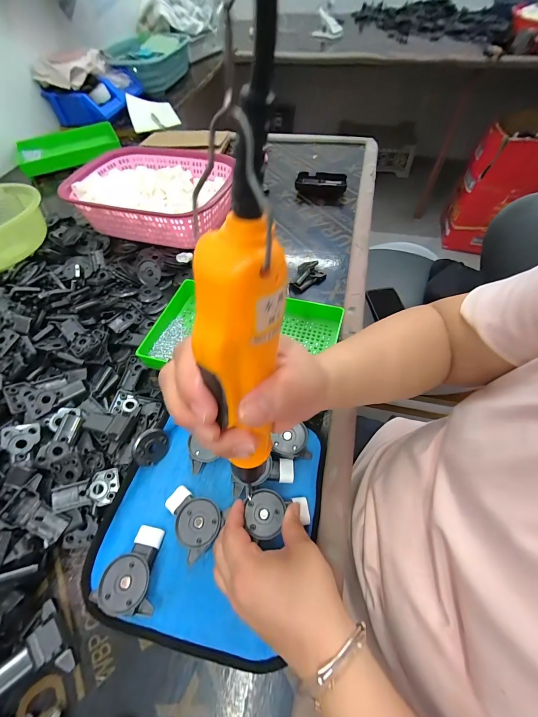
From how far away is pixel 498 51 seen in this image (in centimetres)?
102.1

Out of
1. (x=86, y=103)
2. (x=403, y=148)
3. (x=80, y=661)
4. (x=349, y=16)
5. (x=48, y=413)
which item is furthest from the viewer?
(x=403, y=148)

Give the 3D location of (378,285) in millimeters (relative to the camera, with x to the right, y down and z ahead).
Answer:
(270, -180, 734)

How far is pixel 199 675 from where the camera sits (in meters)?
0.247

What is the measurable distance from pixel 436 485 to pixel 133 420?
315 millimetres

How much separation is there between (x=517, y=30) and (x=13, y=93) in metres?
1.765

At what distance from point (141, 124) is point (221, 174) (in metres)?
0.511

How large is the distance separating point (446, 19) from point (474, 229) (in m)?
0.877

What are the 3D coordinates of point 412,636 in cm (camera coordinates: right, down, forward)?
(11.5, 22.2, 23.9)

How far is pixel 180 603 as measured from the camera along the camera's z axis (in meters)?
0.274

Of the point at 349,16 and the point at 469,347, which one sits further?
the point at 349,16

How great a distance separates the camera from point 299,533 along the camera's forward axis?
10.04 inches

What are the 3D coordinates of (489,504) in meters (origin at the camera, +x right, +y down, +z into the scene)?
(0.149, 0.099, 0.202)

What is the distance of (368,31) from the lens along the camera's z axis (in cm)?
156.0

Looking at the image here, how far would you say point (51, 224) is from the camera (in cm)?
55.6

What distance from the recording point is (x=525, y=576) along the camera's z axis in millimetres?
172

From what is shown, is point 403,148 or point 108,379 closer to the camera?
point 108,379

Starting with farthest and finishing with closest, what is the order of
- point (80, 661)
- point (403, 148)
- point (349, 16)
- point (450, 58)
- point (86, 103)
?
point (403, 148) → point (349, 16) → point (450, 58) → point (86, 103) → point (80, 661)

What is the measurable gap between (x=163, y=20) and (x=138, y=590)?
1787mm

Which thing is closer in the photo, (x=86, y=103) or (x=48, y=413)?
(x=48, y=413)

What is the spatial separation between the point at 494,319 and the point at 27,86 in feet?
4.669

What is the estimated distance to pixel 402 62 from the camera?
117.2 cm

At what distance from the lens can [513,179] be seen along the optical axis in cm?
126.0
